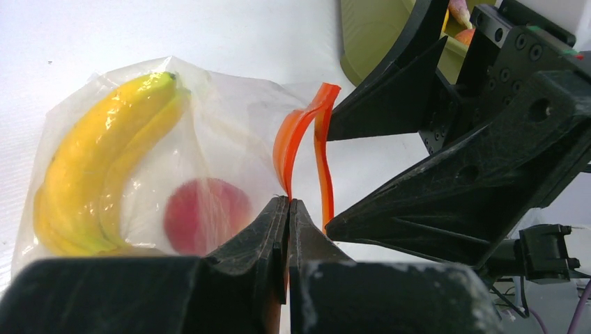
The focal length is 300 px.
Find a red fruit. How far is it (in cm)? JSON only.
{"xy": [208, 207], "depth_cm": 33.5}
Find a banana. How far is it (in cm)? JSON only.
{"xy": [66, 224], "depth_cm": 25.2}
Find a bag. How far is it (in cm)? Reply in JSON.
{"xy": [163, 166], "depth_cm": 32.3}
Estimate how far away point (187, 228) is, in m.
0.319
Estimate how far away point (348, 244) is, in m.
0.423
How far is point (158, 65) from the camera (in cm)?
36.1
